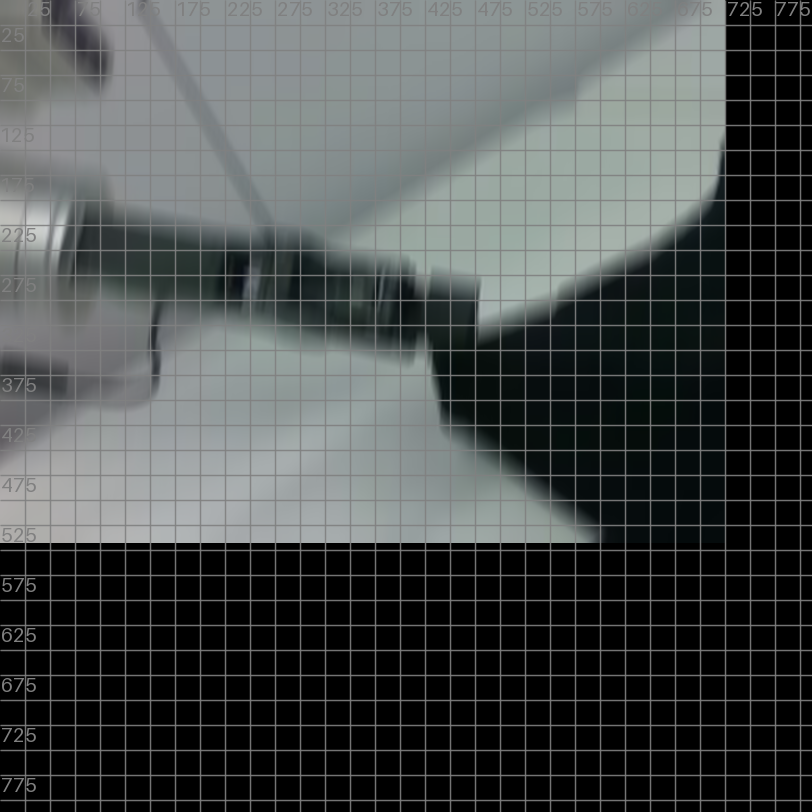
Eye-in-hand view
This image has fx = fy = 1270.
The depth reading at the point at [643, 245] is 0.58m.
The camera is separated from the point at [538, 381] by 0.49m.
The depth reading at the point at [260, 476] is 0.57m.
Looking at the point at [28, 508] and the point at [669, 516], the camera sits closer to the point at [669, 516].
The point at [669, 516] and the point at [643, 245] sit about 0.22m from each other.
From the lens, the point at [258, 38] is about 0.83m away.
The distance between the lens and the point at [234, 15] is 0.82m.
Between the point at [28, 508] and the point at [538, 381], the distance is 0.30m.
